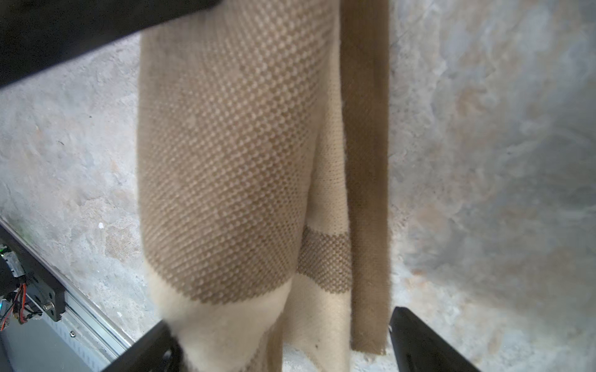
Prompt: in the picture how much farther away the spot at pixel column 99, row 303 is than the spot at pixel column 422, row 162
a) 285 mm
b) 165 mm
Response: b) 165 mm

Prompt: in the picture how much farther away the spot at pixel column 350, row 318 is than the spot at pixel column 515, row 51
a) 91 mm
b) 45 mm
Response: b) 45 mm

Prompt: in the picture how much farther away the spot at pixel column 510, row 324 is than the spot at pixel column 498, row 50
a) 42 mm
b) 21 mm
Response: b) 21 mm

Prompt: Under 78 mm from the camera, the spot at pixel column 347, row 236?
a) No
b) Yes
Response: a) No

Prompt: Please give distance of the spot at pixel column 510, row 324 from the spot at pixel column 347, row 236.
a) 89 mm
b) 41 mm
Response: a) 89 mm

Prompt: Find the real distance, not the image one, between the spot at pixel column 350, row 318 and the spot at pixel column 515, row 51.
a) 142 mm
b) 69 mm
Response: a) 142 mm

